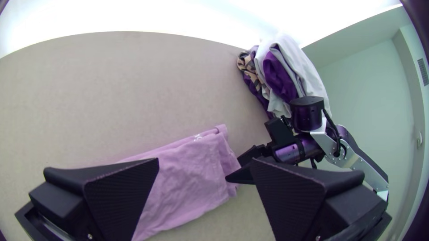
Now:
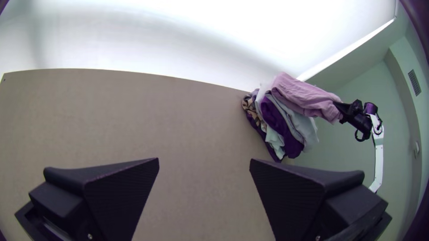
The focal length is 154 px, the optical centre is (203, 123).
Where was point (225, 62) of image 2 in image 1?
[214, 11]
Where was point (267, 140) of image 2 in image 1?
[269, 109]
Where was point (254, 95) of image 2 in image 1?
[253, 51]
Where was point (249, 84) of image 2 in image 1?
[245, 41]
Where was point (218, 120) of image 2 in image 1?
[204, 84]
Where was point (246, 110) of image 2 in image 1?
[242, 71]
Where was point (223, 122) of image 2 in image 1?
[212, 86]
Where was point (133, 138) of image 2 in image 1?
[81, 121]
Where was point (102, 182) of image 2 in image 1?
on the gripper
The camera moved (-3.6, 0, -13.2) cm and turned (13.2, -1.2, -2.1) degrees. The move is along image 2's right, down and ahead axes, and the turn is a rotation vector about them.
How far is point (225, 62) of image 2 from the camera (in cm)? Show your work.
Match in image 1: (214, 11)
Lens distortion: too large to triangulate
Depth by eye ≈ 59.1 cm
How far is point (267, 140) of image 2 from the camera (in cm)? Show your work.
Match in image 1: (269, 109)
Lens distortion: too large to triangulate
Depth by eye ≈ 56.0 cm
